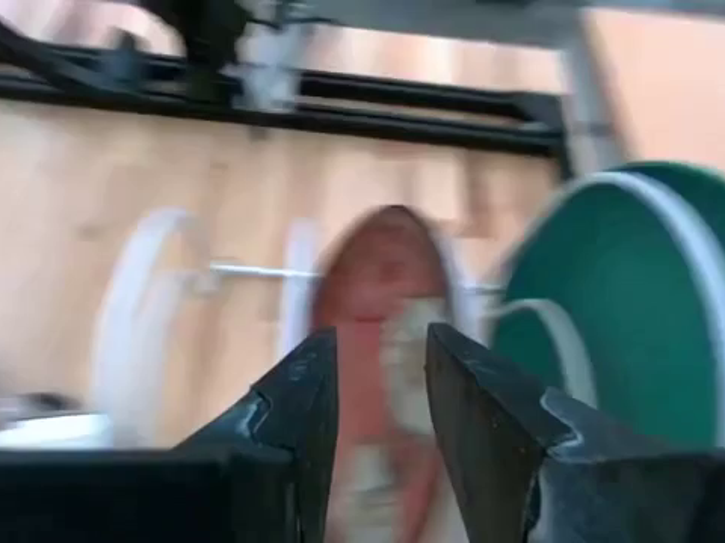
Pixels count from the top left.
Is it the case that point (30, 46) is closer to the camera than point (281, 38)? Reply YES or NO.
YES
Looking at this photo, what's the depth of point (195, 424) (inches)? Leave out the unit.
13.7
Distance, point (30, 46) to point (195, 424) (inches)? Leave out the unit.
15.0
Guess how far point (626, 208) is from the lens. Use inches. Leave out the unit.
8.7
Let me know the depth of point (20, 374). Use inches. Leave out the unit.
13.8
